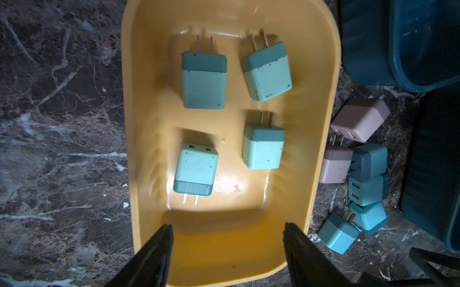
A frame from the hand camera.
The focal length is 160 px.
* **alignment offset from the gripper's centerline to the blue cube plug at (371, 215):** right 9 inches and down 5 inches
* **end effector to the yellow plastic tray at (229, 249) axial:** 2 inches
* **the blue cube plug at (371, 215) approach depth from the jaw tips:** 4 inches
